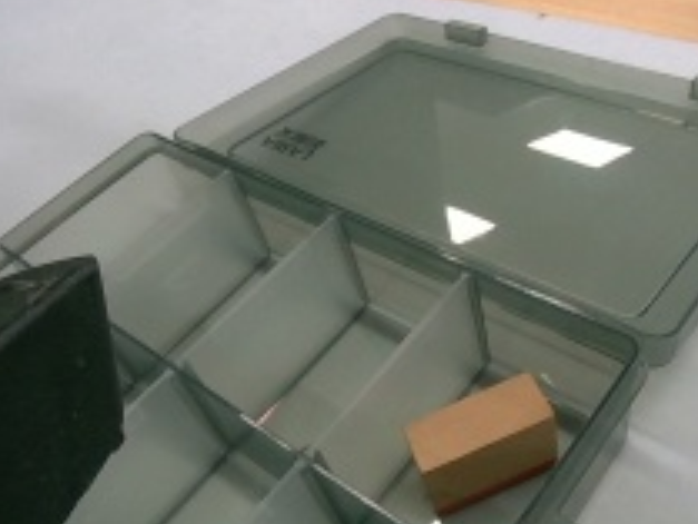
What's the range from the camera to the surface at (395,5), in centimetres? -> ~38.5 centimetres
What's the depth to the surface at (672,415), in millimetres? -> ~189 millimetres
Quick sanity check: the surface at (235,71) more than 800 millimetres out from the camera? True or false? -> False
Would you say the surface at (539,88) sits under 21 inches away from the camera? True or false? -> True
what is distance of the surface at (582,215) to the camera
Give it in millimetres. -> ~244 millimetres
